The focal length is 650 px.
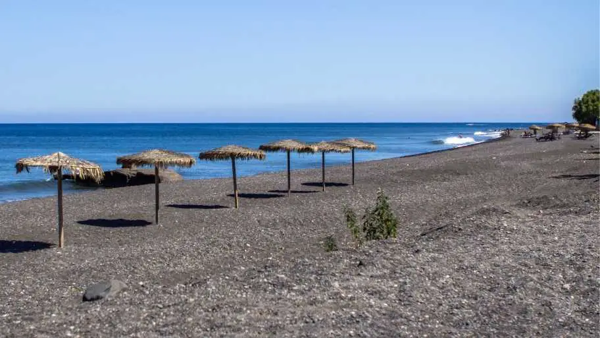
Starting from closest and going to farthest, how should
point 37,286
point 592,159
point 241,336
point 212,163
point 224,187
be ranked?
1. point 241,336
2. point 37,286
3. point 224,187
4. point 592,159
5. point 212,163

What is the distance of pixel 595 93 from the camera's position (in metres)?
76.2

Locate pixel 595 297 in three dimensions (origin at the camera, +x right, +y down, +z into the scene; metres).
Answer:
(3.87, 1.68, 8.47)

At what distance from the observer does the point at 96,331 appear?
739 centimetres

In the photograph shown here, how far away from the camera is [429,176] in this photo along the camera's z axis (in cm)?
2562

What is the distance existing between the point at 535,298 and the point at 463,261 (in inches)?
70.7

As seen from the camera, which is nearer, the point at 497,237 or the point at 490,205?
the point at 497,237

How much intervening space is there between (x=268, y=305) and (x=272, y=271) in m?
1.76

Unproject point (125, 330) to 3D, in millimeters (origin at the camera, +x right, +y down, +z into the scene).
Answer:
(-1993, 1839, 7387)

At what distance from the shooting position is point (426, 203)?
18609mm

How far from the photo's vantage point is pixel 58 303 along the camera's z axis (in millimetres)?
8992

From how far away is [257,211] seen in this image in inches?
698

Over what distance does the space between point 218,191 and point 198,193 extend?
0.72 metres

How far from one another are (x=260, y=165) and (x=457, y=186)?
2373 cm

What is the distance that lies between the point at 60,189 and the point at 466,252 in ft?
27.2

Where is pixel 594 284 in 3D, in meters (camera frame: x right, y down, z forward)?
(4.06, 1.60, 8.94)

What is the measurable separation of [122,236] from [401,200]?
8.38m

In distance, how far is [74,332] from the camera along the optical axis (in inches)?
291

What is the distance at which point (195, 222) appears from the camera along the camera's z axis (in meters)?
16.2

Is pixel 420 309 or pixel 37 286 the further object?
pixel 37 286

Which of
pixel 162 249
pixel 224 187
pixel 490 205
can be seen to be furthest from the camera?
pixel 224 187

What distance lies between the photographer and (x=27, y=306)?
9039 millimetres

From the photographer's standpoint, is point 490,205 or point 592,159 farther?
point 592,159
